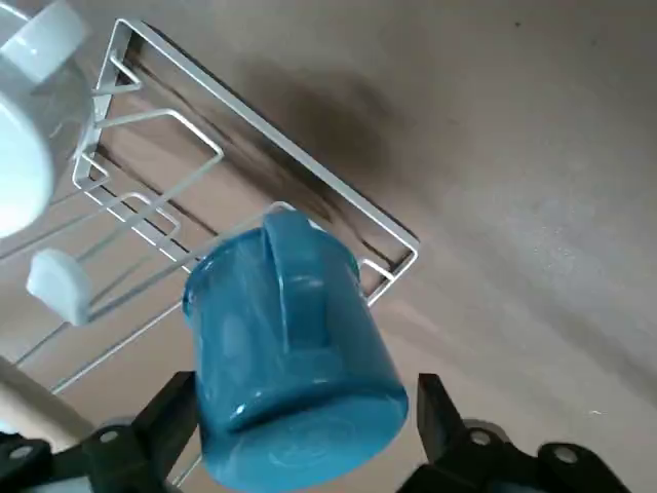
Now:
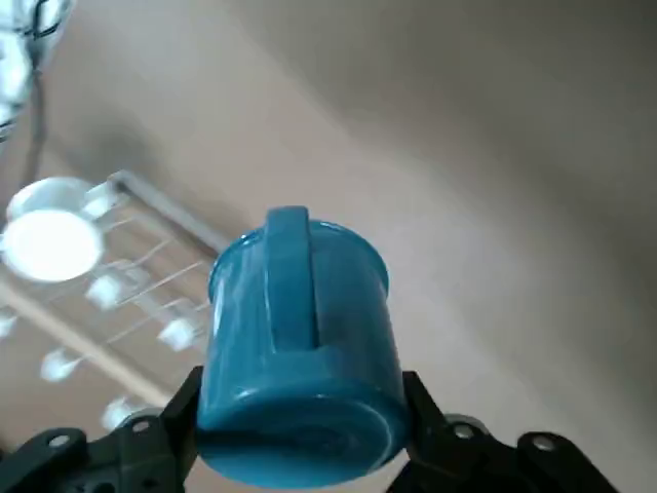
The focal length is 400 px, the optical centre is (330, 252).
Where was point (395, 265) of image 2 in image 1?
out of view
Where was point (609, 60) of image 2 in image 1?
out of view
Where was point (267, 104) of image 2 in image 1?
out of view
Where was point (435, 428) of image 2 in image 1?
on the gripper
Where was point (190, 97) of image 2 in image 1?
out of view
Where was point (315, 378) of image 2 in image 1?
moved
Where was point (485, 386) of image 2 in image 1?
out of view
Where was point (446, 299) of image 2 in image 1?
out of view
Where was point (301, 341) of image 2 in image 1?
moved
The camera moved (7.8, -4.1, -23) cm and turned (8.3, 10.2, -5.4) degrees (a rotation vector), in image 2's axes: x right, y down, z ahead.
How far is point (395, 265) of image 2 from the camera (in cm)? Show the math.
In image 1: out of view, so can't triangulate
Estimated depth ≈ 44.5 cm
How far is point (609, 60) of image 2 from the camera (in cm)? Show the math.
In image 1: out of view, so can't triangulate
Estimated depth ≈ 35.7 cm
